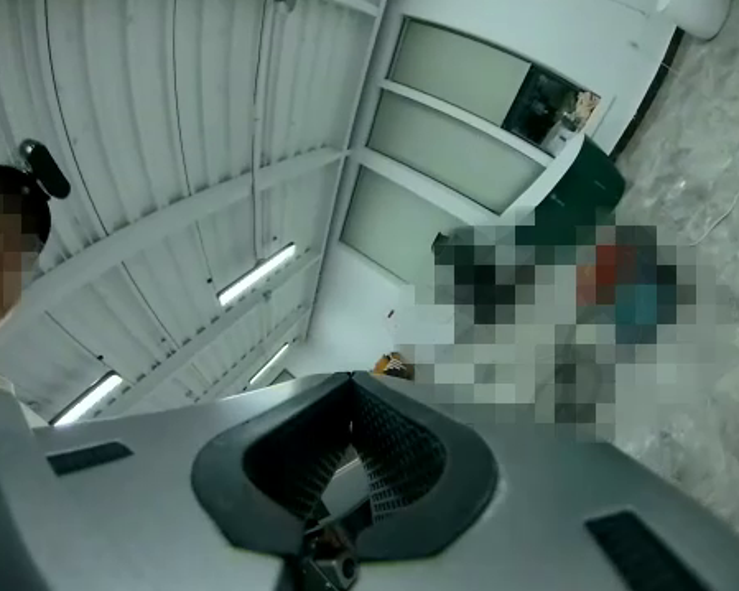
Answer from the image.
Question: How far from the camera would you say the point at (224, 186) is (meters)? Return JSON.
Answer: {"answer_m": 1.79}

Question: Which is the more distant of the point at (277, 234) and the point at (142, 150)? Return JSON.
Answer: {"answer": "point at (277, 234)"}

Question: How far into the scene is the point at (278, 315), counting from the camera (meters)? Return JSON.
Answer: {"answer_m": 4.71}

